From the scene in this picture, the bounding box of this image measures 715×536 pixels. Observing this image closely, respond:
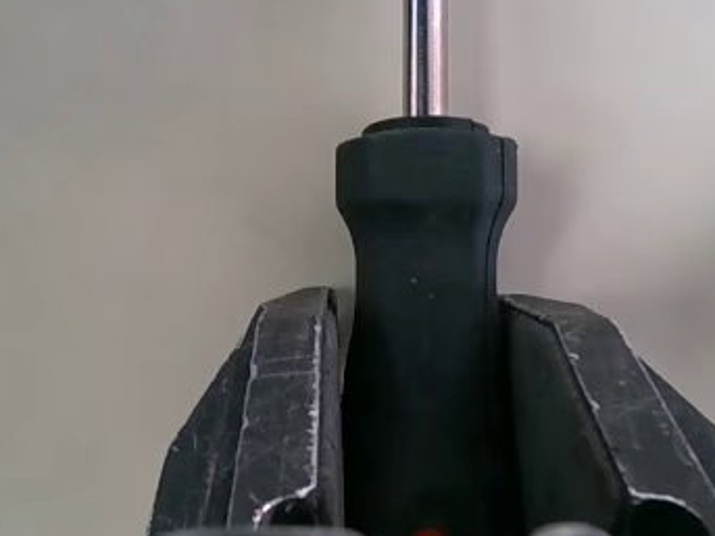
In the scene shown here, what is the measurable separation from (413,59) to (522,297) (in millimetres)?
31

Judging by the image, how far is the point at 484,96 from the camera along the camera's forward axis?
0.10m

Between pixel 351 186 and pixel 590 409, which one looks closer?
pixel 590 409

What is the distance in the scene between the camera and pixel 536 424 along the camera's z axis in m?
0.08

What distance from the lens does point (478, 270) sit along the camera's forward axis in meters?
0.09

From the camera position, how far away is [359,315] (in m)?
0.09

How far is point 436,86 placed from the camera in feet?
0.32

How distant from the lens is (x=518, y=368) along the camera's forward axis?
8.7cm

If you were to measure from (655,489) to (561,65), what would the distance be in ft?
0.20

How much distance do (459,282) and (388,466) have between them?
0.069 ft

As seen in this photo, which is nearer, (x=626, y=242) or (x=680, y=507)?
(x=680, y=507)

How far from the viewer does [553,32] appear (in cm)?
10.4

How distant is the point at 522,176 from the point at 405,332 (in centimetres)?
2.9

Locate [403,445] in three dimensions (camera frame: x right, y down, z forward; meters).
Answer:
(0.005, 0.019, 0.087)

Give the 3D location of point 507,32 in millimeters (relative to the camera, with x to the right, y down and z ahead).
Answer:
(19, -29, 104)

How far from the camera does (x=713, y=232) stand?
10.3 centimetres

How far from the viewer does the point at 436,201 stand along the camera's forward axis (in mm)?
88

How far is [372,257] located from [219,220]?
0.02 m

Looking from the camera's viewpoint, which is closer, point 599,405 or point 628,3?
point 599,405

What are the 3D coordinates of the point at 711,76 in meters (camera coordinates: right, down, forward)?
(0.045, -0.024, 0.104)
